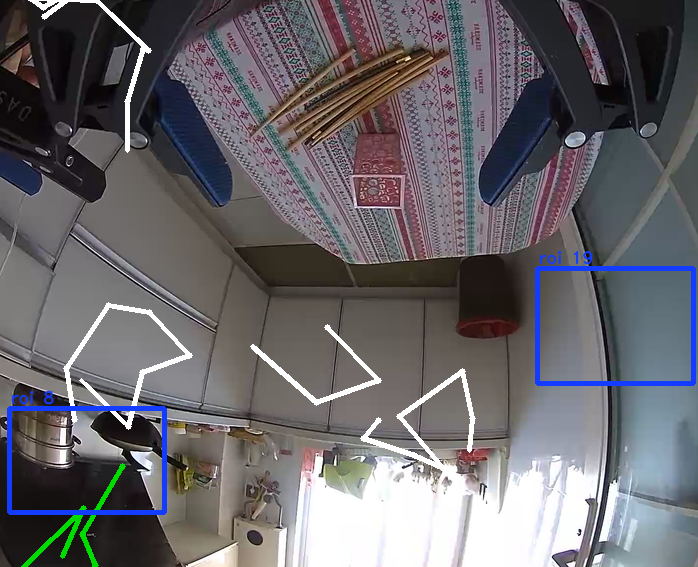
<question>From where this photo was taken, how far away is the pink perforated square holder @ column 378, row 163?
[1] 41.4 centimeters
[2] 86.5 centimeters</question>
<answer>[1] 41.4 centimeters</answer>
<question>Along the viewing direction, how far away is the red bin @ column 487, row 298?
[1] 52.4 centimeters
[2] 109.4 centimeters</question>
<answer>[2] 109.4 centimeters</answer>
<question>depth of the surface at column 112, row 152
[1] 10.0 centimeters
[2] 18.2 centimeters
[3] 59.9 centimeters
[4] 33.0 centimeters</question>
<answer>[3] 59.9 centimeters</answer>
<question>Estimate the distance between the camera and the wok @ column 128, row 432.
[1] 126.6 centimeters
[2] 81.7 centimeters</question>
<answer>[2] 81.7 centimeters</answer>
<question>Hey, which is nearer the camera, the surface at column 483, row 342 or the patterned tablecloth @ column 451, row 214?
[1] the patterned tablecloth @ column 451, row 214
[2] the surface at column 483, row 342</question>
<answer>[1] the patterned tablecloth @ column 451, row 214</answer>
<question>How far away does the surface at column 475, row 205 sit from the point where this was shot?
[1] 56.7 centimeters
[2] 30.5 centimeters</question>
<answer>[1] 56.7 centimeters</answer>
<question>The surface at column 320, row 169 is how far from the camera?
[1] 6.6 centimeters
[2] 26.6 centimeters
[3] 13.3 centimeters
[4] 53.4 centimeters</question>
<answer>[4] 53.4 centimeters</answer>
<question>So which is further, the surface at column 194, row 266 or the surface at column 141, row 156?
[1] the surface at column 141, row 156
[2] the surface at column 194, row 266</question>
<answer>[2] the surface at column 194, row 266</answer>
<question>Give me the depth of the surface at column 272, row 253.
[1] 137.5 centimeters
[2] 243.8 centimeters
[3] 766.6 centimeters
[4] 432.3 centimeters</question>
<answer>[1] 137.5 centimeters</answer>
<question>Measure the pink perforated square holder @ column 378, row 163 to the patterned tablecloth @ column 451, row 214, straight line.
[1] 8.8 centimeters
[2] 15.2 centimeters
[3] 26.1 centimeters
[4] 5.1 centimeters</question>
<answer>[3] 26.1 centimeters</answer>
